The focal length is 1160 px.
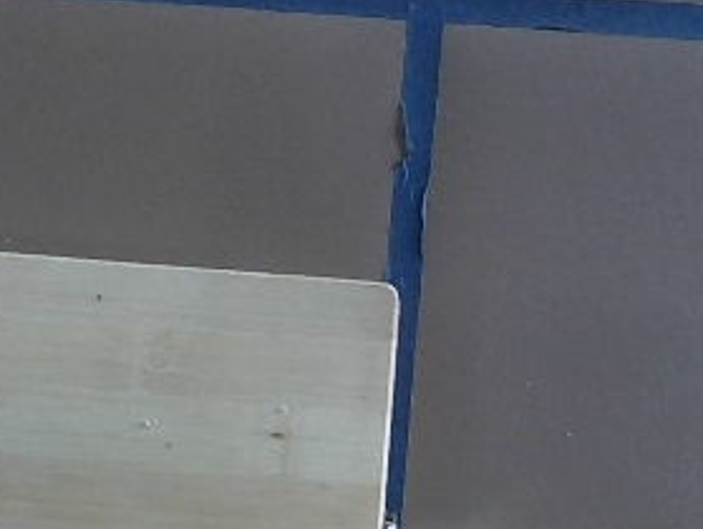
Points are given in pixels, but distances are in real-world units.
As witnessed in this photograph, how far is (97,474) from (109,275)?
55 mm

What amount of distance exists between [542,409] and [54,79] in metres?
0.170

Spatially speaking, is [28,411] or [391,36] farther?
[391,36]

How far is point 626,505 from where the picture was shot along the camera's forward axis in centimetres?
32.5

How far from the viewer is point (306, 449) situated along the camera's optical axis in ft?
1.044

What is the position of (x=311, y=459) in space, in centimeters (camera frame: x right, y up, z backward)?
(-1.1, -5.4, -31.8)

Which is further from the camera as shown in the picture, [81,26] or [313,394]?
[81,26]

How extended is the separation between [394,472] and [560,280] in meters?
0.073

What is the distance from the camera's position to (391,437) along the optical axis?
0.330 metres

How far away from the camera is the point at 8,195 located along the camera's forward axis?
0.343 m

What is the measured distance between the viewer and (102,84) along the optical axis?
0.345 meters

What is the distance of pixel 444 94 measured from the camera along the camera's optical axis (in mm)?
341

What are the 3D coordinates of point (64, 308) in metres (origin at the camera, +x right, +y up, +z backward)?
(-0.080, -0.013, -0.326)

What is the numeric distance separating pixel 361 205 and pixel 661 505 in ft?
0.399

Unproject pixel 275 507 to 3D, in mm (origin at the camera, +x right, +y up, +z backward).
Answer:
(-21, -67, -317)

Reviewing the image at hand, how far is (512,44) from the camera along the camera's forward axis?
341 mm

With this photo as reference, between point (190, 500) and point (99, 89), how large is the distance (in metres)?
0.122

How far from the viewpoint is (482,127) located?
339 mm

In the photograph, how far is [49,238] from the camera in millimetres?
341

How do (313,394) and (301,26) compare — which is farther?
(301,26)

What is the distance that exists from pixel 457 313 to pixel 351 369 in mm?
36
